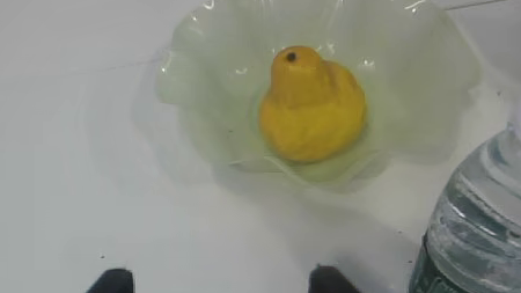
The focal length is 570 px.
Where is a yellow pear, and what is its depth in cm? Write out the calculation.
Location: (310, 109)
Opposite edges: (298, 163), (328, 60)
Span in the image = √((328 − 298)² + (163 − 60)²) = 107 px
Physical span ≈ 7.0 cm
Depth = focal length × physical span ÷ span in the image = 570 × 7.0 ÷ 107 = 37.3 cm
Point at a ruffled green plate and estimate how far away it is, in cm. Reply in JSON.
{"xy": [382, 28], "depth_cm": 44.9}
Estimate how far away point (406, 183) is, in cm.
39.2
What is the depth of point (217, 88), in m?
0.45
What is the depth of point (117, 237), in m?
0.39
